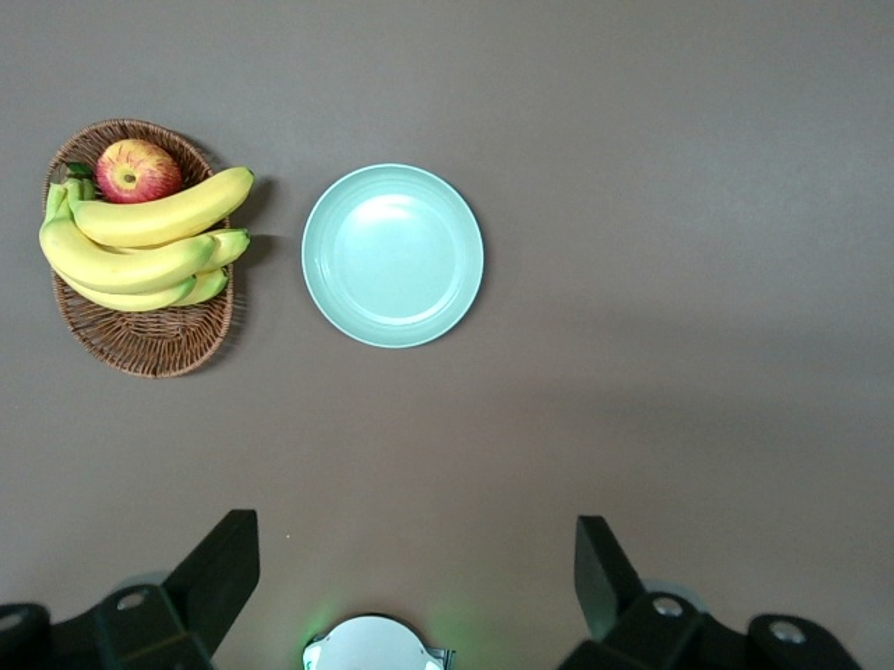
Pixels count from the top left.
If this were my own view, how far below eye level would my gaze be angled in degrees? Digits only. 78
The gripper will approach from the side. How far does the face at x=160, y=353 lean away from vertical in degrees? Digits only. 57
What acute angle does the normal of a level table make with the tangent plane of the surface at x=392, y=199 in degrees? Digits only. 84
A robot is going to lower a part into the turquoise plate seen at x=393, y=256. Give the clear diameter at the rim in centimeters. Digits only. 18.6
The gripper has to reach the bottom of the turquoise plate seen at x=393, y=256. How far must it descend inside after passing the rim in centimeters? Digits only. 2.0
